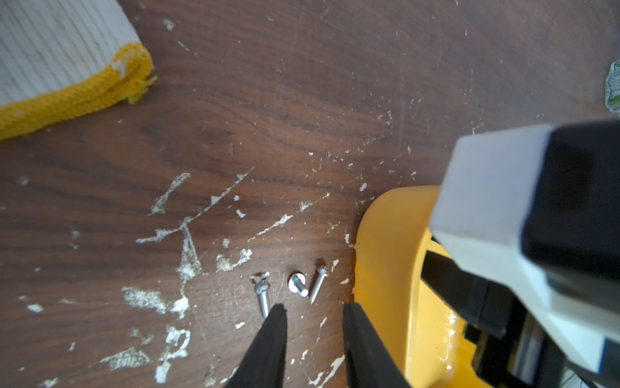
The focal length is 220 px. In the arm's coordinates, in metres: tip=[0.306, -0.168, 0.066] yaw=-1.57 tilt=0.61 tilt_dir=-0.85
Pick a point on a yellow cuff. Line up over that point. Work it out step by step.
Yellow cuff: pixel (71, 102)
Spot straight below the gripper: (274, 267)
Gap right in the image ≈ -0.086 m
Gap up in the image ≈ 0.085 m
Image right, in the arm's axes = (cos(yaw), sin(yaw)) = (cos(-1.57), sin(-1.57)) = (0.001, -1.000)
Image up, in the arm's axes = (-sin(yaw), cos(yaw)) = (1.000, 0.001)
Move = gap right × image right + gap up × image up = -0.086 × (0.001, -1.000) + 0.085 × (1.000, 0.001) = (0.085, 0.086) m
Target = tip + move = (0.306, -0.168) + (0.085, 0.086) = (0.391, -0.082) m
Length of the move = √(0.085² + 0.086²) = 0.121 m
Lined up before moving (within 0.02 m)? 0.121 ≥ 0.02, so no
